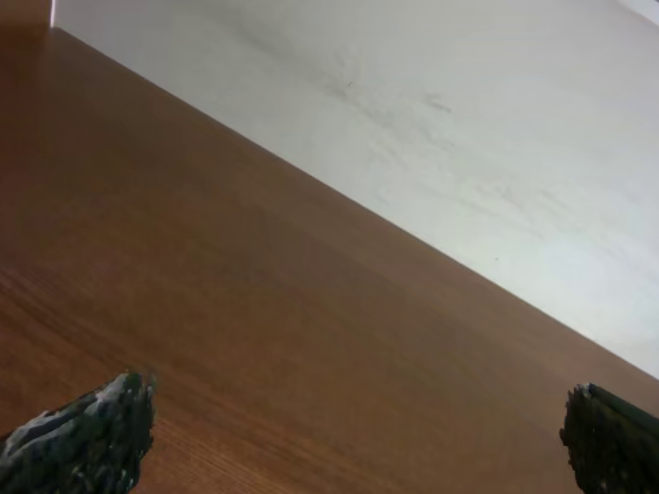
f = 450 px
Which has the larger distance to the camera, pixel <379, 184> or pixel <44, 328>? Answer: pixel <379, 184>
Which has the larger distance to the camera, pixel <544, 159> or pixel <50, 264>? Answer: pixel <544, 159>
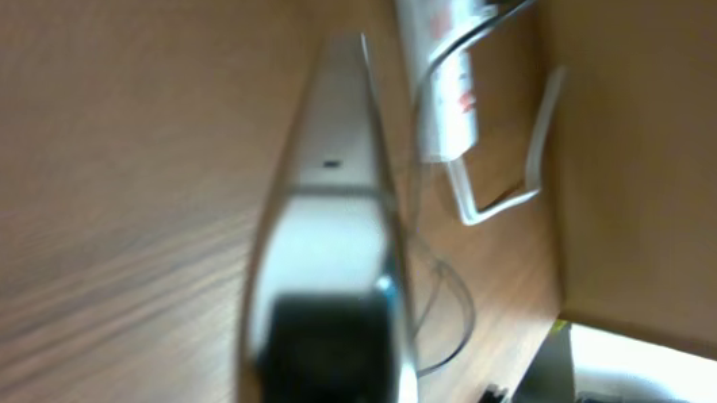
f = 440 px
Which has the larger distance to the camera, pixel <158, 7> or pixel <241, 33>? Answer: pixel <241, 33>
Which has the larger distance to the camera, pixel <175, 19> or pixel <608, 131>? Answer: pixel <608, 131>
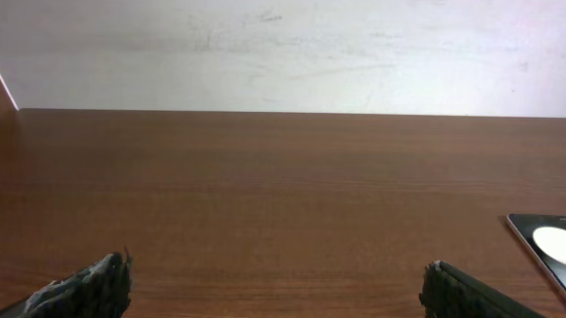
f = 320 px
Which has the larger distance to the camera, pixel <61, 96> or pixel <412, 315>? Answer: pixel <61, 96>
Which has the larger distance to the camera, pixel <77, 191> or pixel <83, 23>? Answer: pixel <83, 23>
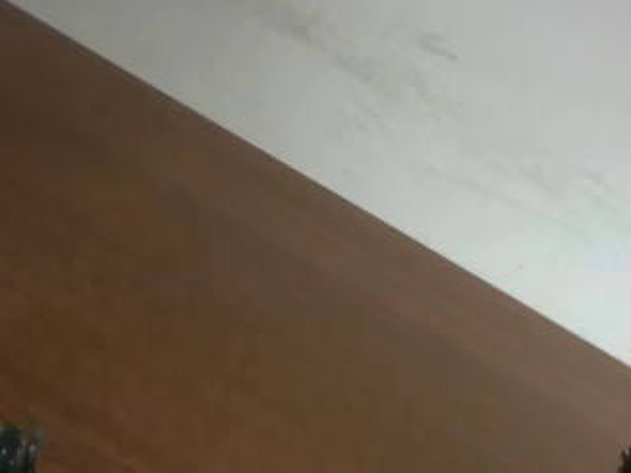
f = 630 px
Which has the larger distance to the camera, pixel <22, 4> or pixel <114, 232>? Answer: pixel <22, 4>
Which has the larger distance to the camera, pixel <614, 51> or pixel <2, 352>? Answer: pixel <614, 51>
